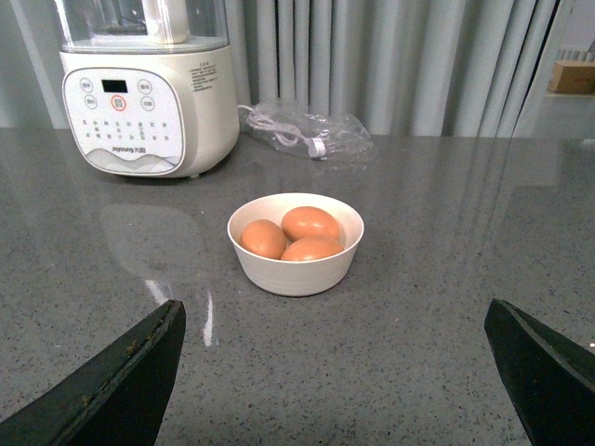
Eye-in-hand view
What is the forward (approach-axis) distance from the jaw tips to the round white bowl seen at (296, 273)?
0.153 m
How far do I need to slide sideways to line up with the round white bowl seen at (296, 273)?
left by 0.010 m
